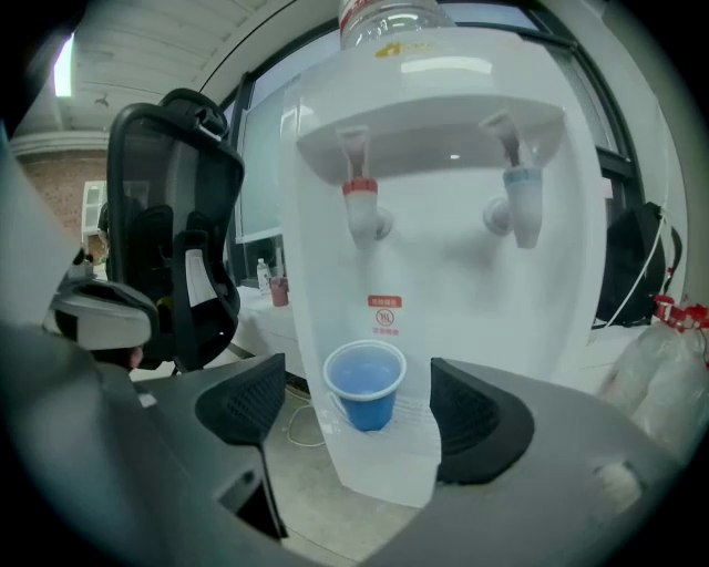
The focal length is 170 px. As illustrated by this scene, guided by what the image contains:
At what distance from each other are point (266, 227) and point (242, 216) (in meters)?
0.35

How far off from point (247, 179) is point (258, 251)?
1.898 ft

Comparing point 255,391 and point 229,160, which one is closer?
point 255,391

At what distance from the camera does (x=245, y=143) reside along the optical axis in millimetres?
1006

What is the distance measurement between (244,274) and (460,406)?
1523 mm

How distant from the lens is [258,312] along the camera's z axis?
0.67 metres

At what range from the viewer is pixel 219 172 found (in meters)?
0.41

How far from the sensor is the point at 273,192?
0.95m

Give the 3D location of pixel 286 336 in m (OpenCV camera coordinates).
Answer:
(-0.276, 0.222, 0.613)

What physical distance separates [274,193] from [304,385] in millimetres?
1111

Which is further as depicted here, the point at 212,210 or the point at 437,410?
the point at 212,210

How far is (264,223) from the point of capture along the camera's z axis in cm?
103.7

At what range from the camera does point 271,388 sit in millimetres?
65

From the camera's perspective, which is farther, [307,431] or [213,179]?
[307,431]

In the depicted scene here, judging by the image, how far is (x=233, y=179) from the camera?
0.48 m

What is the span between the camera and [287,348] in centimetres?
62.7

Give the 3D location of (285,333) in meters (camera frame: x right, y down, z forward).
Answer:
(-0.281, 0.214, 0.613)
